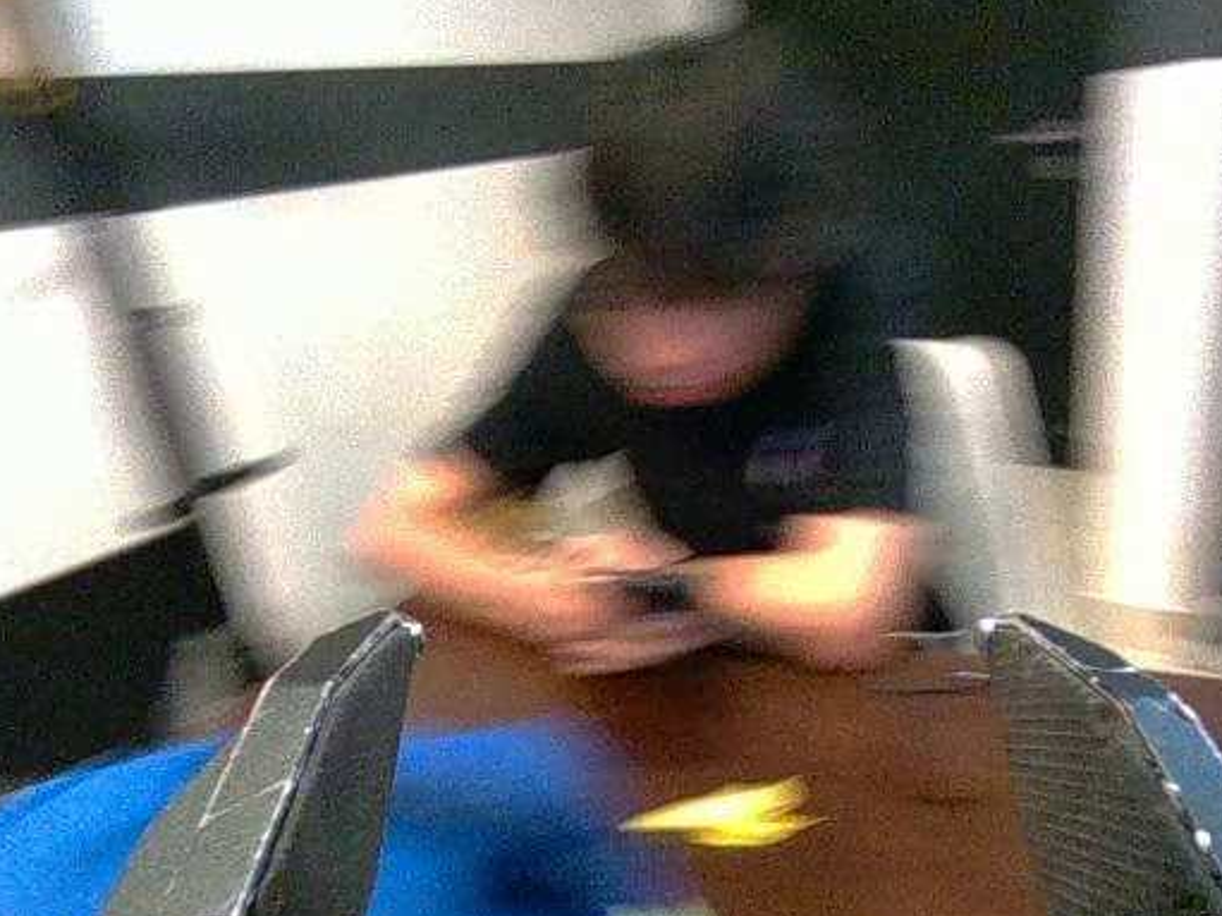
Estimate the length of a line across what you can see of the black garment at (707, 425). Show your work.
True span ≈ 36.0 cm
Opposite edges: (492, 466), (898, 390)
Apparent span = √((898 - 492)² + (466 - 390)²) = 413 px
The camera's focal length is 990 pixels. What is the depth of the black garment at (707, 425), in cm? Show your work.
Distance from the camera = focal length × true span / apparent span = 990 × 36.0 / 413 = 86.3 cm
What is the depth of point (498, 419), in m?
0.892
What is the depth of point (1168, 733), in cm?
8.0
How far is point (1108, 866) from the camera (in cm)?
8.4
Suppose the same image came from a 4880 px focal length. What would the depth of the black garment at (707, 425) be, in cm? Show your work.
Distance from the camera = focal length × true span / apparent span = 4880 × 36.0 / 413 = 425.4 cm
